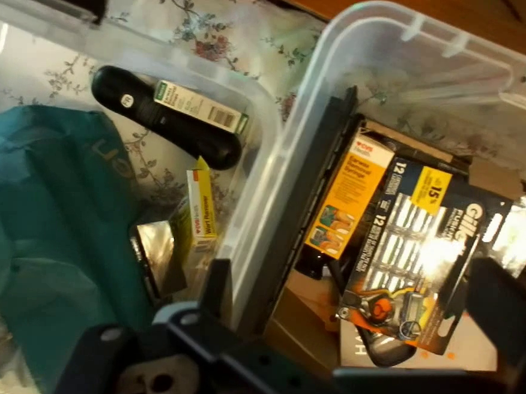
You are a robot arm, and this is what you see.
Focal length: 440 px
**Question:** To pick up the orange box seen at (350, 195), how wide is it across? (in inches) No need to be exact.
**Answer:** approximately 2 inches

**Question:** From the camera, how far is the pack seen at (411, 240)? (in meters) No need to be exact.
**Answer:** approximately 0.49 meters

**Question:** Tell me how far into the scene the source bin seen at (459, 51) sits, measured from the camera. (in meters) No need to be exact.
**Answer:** approximately 0.28 meters

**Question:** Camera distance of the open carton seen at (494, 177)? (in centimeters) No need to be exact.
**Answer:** approximately 43 centimeters

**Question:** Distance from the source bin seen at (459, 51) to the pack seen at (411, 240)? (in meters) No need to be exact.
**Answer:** approximately 0.25 meters

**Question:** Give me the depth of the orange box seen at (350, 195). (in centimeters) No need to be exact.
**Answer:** approximately 47 centimeters

